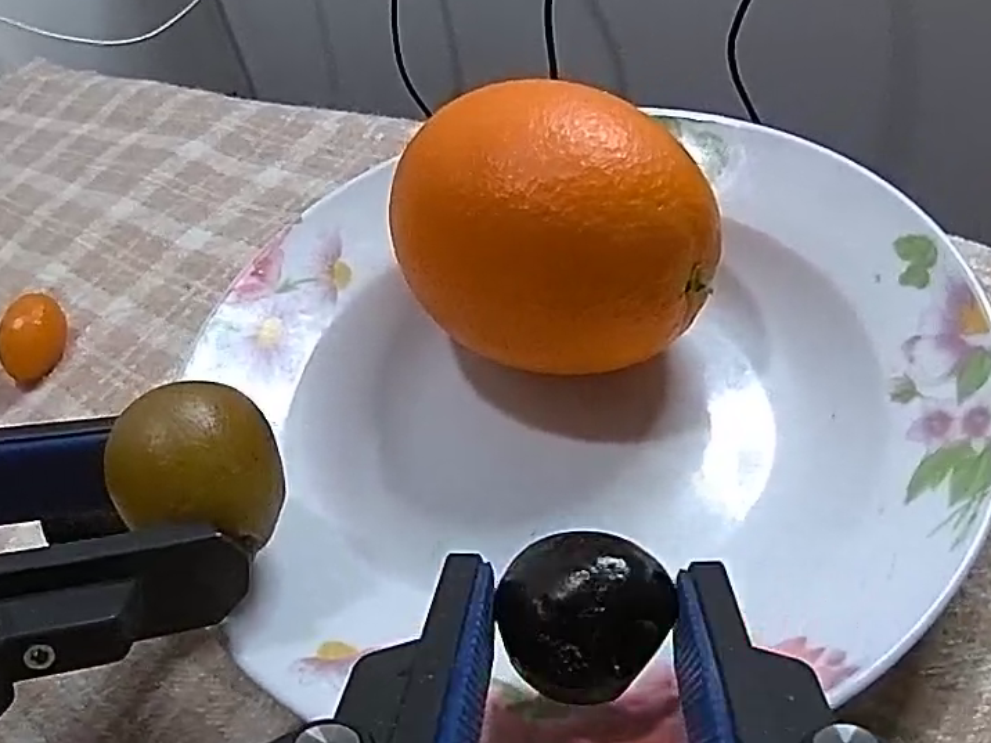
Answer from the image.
<question>Centered and lined up on top of the dark wrinkled fruit at column 587, row 609, would the bigger orange at column 557, row 228 extend past both ends of it?</question>
<answer>yes</answer>
<question>After mirroring the image left-to-right, is the white floral plate at column 818, row 440 on the left or right side?</question>
<answer>left</answer>
<question>Would the gripper need to open less wide for the dark wrinkled fruit at column 587, row 609 than for the bigger orange at column 557, row 228?</question>
<answer>yes</answer>
